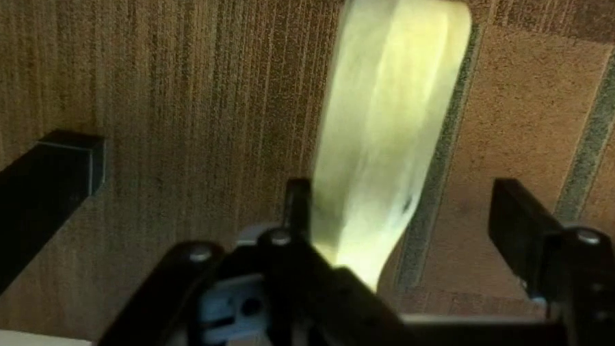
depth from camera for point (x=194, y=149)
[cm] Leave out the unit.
105
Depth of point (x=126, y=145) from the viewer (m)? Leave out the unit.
1.05
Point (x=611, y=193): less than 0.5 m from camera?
No.
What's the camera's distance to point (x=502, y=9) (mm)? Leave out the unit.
943
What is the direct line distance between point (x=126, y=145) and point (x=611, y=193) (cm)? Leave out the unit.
107
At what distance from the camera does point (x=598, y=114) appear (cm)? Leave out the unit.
104
